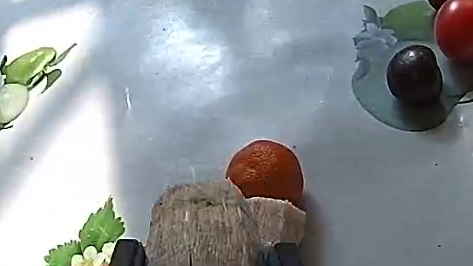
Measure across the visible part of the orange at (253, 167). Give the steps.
Actual size ≈ 2.9 cm
Edge pixels: (228, 163), (302, 176)
Apparent size = √((302 − 228)² + (176 − 163)²) = 75 px
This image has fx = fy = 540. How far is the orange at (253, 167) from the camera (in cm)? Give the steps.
Distance from the camera = focal length × actual size ÷ apparent size = 540 × 2.9 ÷ 75 = 20.9 cm
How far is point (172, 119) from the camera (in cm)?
27.3
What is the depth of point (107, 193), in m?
0.254
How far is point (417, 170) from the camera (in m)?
0.201
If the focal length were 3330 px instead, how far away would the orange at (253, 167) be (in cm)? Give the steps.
Distance from the camera = focal length × actual size ÷ apparent size = 3330 × 2.9 ÷ 75 = 128.8 cm
